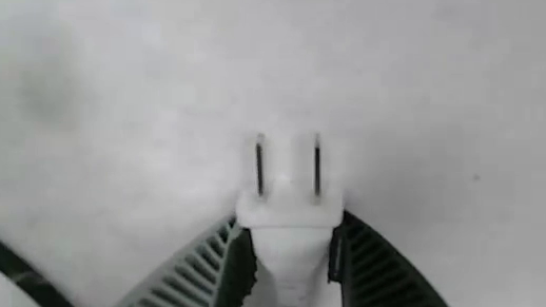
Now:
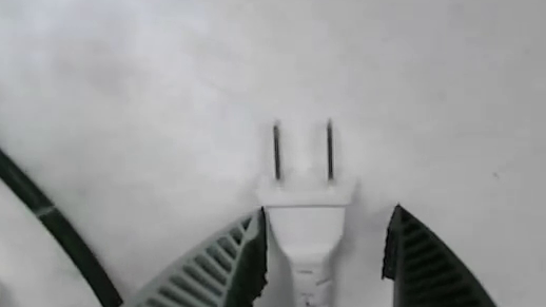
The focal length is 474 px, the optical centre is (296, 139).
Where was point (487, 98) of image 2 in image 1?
[490, 105]
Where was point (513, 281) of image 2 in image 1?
[507, 273]
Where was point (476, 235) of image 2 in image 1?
[473, 236]
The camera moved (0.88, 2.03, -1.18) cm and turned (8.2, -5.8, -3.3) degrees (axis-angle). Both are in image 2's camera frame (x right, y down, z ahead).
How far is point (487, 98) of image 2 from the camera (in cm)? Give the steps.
Same point in image 1: (490, 105)
Lens distortion: small
Corrected for the turn = (490, 105) rotated by (-8.2, 5.8, 3.3) degrees = (549, 186)
Shift in y = 186 − 98 = 88 px
Pixels from centre = 186 − 139 = 47 px
Depth = (focal length × move down − pixels from centre × move ahead) ÷ shift = (474 × 2.03 − 47 × (-1.18)) ÷ 88 = (962.22 − (-55.46)) ÷ 88 = 1017.68 ÷ 88 = 11.6 cm
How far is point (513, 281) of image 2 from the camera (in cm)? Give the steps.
Same point in image 1: (507, 273)
Lens distortion: small
Corrected for the turn = (507, 273) rotated by (-8.2, 5.8, 3.3) degrees = (571, 375)
Shift in y = 375 − 281 = 94 px
Pixels from centre = 375 − 139 = 236 px
Depth = (focal length × move down − pixels from centre × move ahead) ÷ shift = (474 × 2.03 − 236 × (-1.18)) ÷ 94 = (962.22 − (-278.48)) ÷ 94 = 1240.7 ÷ 94 = 13.2 cm
